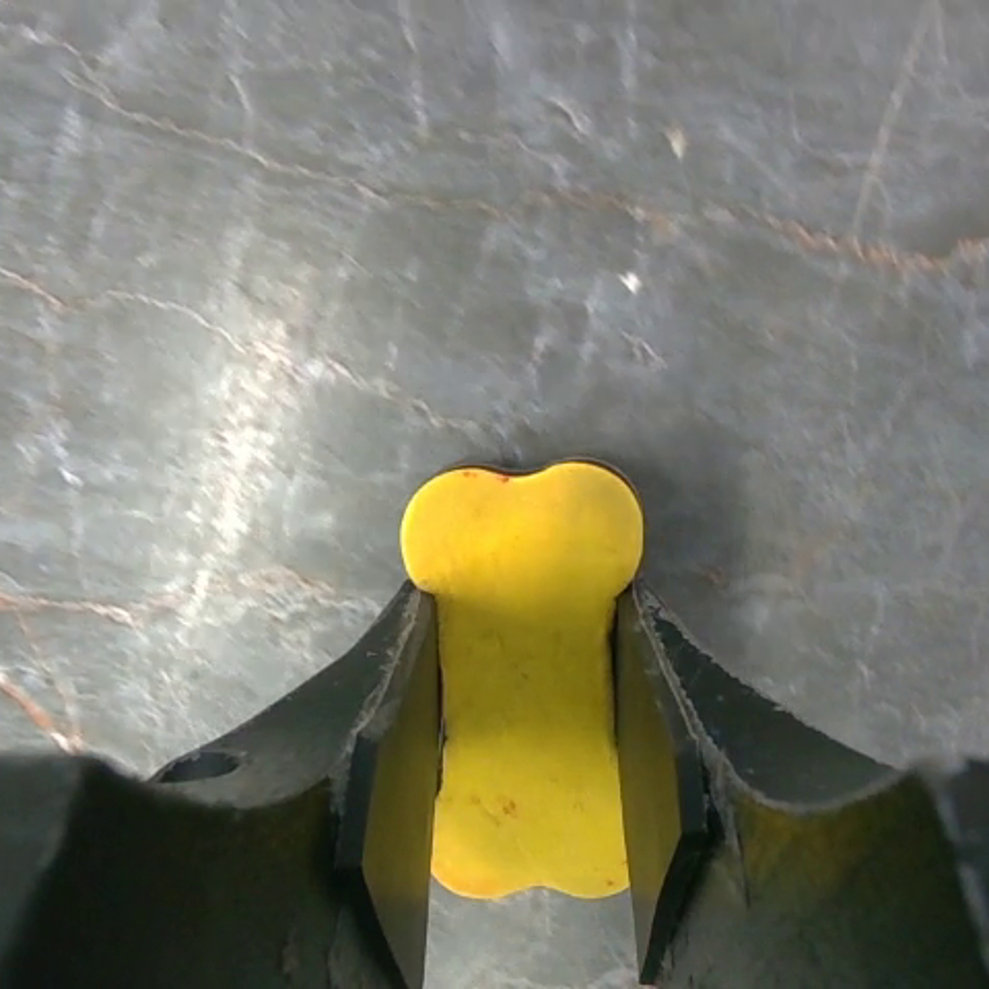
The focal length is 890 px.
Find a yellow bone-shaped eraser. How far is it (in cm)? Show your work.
Pixel: (518, 540)
Endpoints: (521, 476), (521, 889)
Apparent span = 889 - 476 = 413 px
Real span ≈ 6.5 cm
Depth = focal length × real span / apparent span = 890 × 6.5 / 413 = 14.0 cm
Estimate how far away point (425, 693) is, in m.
0.104
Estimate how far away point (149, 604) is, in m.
0.161
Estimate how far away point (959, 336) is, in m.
0.148
